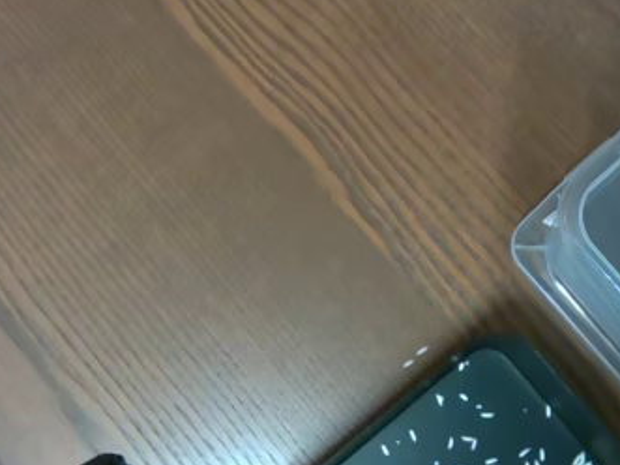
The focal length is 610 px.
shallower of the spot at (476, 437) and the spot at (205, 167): spot at (476, 437)
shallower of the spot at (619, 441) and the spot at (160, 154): spot at (619, 441)
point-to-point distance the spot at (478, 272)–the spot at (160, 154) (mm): 202
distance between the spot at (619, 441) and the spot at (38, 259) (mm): 352
